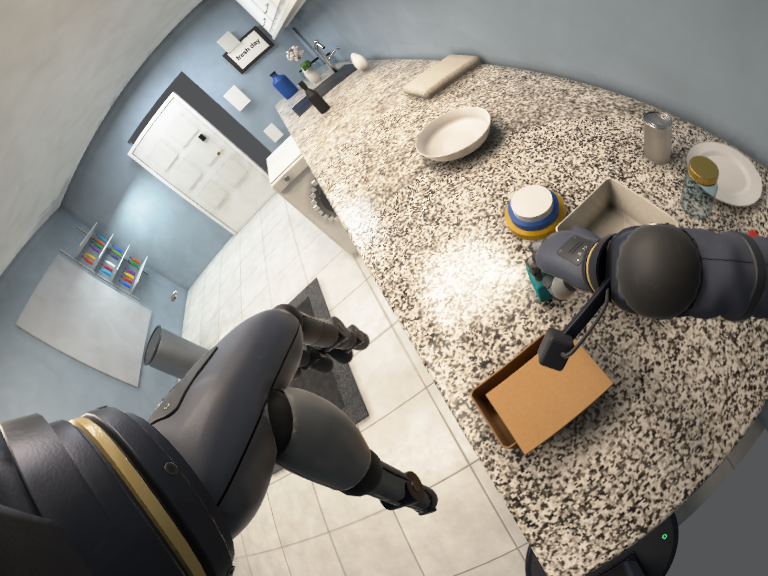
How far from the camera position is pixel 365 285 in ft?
6.850

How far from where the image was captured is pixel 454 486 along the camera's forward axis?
1153 millimetres

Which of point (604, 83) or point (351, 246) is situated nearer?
point (604, 83)

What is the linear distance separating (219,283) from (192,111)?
89.84 inches

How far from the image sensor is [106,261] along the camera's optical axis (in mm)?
3068

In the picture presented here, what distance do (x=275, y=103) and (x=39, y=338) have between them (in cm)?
395.5

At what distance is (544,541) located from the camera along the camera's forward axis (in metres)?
0.274

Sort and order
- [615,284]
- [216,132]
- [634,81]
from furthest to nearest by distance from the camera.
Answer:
1. [216,132]
2. [634,81]
3. [615,284]

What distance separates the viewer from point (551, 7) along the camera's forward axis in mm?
473

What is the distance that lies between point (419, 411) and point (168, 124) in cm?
413.8

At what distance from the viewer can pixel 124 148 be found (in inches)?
109.57

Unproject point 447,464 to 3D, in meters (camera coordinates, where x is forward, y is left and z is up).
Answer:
(1.225, -0.287, -0.798)

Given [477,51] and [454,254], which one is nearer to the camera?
[454,254]

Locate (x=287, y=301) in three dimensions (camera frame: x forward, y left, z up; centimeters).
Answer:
(254.0, 81.8, -11.4)

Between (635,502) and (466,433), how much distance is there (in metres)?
0.278

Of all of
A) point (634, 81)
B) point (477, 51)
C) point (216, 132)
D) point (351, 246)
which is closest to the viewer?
point (634, 81)

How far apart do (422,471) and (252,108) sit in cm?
420.3

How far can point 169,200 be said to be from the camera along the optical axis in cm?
353.3

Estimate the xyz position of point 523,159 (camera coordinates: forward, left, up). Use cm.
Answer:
(61.1, -31.5, 29.0)

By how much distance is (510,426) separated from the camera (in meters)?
0.341

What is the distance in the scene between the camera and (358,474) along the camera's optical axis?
10.0 cm

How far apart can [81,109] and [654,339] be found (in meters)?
4.070

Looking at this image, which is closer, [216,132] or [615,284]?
[615,284]
